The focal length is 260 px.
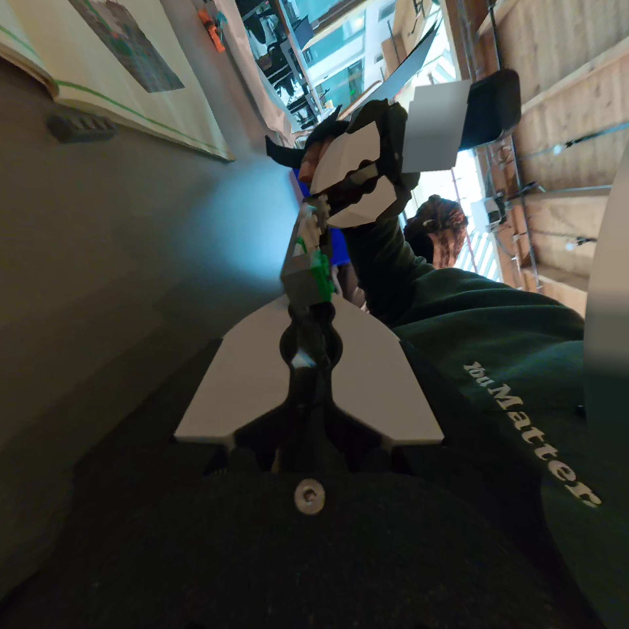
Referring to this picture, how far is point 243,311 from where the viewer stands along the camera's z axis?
0.23m

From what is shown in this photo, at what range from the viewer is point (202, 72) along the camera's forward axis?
0.31 m

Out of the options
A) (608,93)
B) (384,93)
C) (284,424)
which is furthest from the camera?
(608,93)

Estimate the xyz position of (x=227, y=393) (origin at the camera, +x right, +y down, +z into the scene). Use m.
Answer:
(-0.024, 0.022, 0.073)

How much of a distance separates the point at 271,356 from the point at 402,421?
0.143ft

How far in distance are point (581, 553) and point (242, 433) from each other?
19.7 cm

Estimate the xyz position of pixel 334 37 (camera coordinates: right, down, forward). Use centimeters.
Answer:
(36.7, -496.5, 472.4)

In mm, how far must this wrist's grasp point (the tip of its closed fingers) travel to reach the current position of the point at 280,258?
223

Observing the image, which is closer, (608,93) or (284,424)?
(284,424)

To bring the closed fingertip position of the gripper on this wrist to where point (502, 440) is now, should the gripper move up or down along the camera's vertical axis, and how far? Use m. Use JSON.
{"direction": "down", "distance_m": 0.040}

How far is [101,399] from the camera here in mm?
105

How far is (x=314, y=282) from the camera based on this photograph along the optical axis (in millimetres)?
103

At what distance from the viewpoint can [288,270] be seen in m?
0.10

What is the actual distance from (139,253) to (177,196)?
0.231 ft

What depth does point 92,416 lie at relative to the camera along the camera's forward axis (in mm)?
101

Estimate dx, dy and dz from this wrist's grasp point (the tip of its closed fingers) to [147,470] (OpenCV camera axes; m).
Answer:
(-0.034, 0.042, -0.088)

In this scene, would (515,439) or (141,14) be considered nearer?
(515,439)

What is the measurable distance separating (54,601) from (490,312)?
34.2cm

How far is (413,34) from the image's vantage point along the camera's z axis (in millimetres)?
4892

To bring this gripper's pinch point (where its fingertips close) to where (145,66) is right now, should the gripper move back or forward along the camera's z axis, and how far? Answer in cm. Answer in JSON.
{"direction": "forward", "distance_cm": 5.8}

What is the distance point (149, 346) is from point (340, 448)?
11.0 centimetres

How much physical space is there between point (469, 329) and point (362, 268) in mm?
174

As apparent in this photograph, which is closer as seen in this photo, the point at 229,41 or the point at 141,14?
the point at 141,14

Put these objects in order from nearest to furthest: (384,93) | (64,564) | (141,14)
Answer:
(64,564) < (141,14) < (384,93)

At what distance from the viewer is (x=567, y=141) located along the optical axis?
318.6cm

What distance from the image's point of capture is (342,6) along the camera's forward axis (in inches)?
162.56

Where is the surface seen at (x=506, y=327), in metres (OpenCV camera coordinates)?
(0.199, 0.013, 0.273)
